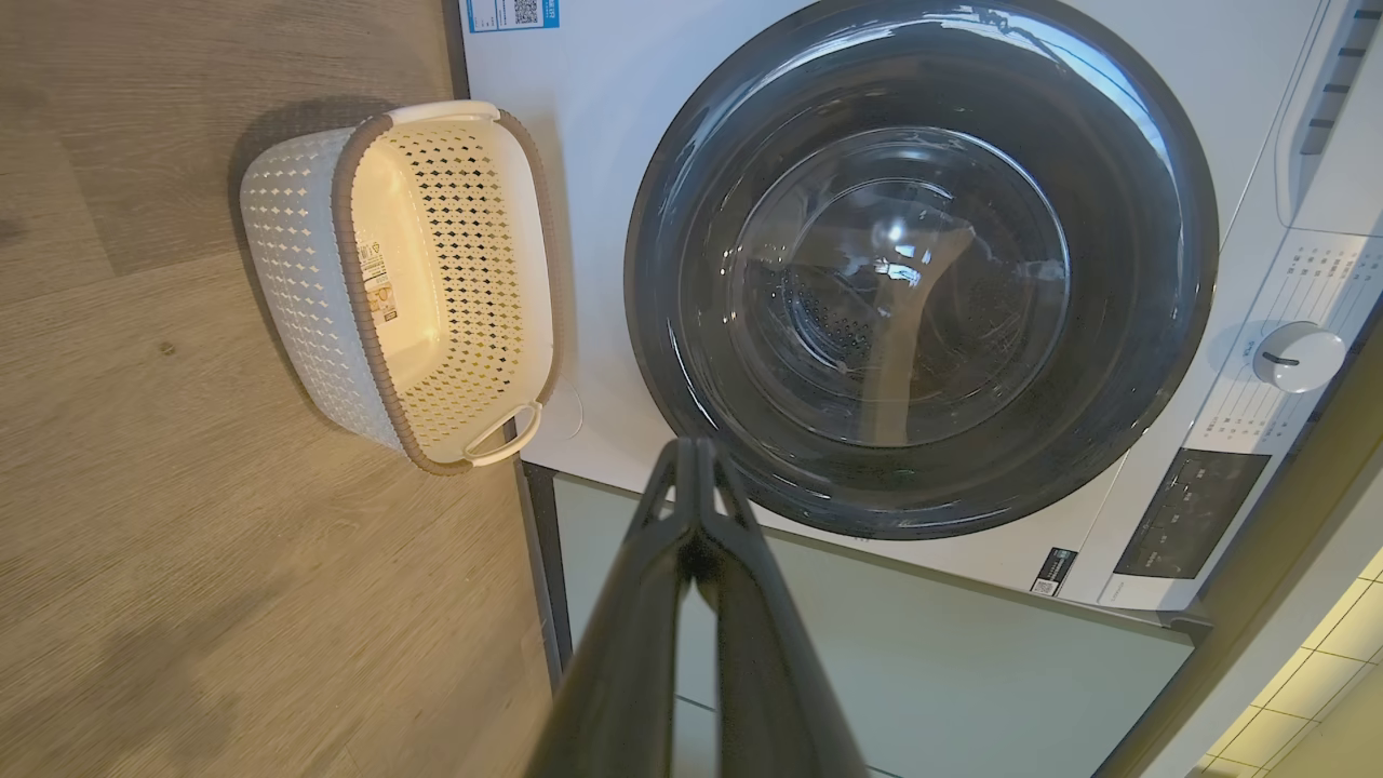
from the camera's view, the washing machine at 972,246 is, relative to the basket at 395,225, on the right.
The washing machine at 972,246, as compared with the knob, is found further to the left in the image.
Vertical direction in the photo, the knob to the basket at 395,225: up.
